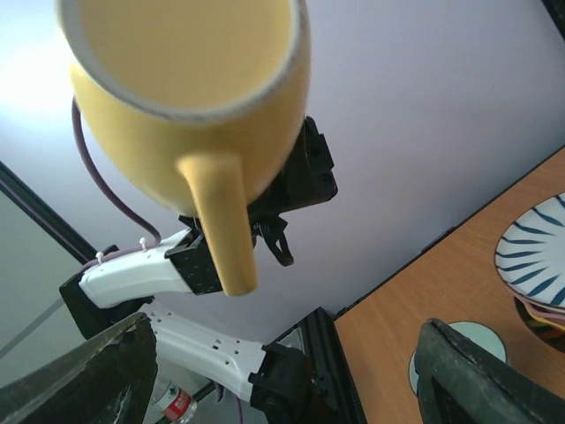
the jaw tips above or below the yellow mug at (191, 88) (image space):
below
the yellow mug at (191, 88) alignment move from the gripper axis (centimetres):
left: 2.2 / up: 6.1
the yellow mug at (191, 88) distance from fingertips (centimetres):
6.6
